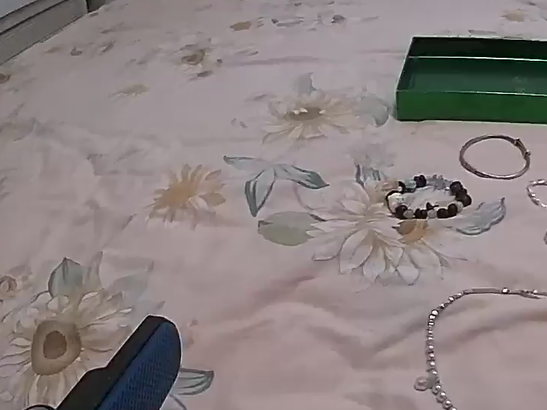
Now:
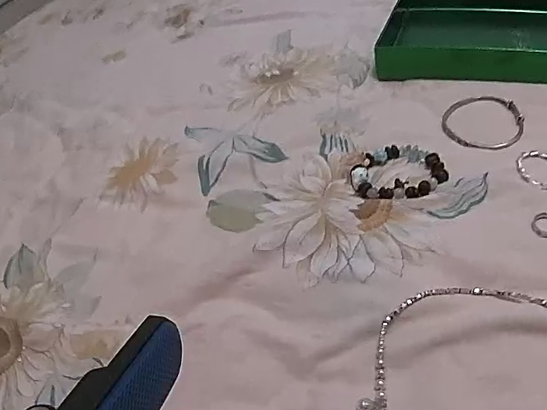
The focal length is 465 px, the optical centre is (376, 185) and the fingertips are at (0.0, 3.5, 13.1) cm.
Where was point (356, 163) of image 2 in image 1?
[391, 189]
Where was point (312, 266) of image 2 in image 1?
[365, 273]
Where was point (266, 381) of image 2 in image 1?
[330, 368]
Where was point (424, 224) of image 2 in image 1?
[455, 238]
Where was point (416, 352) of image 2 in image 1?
[459, 339]
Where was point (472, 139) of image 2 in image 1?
[487, 170]
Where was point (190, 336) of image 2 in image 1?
[253, 334]
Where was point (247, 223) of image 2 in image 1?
[299, 238]
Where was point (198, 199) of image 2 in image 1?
[248, 218]
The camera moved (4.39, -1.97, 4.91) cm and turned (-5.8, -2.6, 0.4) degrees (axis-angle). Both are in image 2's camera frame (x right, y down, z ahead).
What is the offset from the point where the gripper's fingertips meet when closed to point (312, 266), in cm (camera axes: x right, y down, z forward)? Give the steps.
In image 1: (365, 273)
Lens distortion: small
Without the rotation = (365, 273) rotated by (5.8, 2.6, -0.4) degrees = (387, 225)
Shift in x = 387 − 312 = 75 px
Pixels from centre = 387 − 376 = 11 px
Depth = (focal length × move right − pixels from centre × move ahead) ÷ shift = (465 × 4.39 − 11 × 4.91) ÷ 75 = (2041.35 − 54.01) ÷ 75 = 1987.34 ÷ 75 = 26.5 cm
Right of the camera ≈ -3.7 cm
Down from the camera ≈ 4.8 cm
From the fingertips = (right, down, depth) − fingertips = (-3.7, 4.8, 26.5) − (0.0, 3.5, 13.1) = (-3.7, 1.3, 13.4) cm
Would closing now pinch that exact spot? no
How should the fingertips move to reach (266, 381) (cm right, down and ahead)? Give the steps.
In image 1: (330, 368)
Lens distortion: too large to triangulate
Estimated depth ≈ 22.1 cm
Right of the camera ≈ -5.7 cm
Down from the camera ≈ 10.2 cm
From the fingertips = (right, down, depth) − fingertips = (-5.7, 10.2, 22.1) − (0.0, 3.5, 13.1) = (-5.7, 6.7, 9.0) cm
Would closing now pinch that exact spot? no
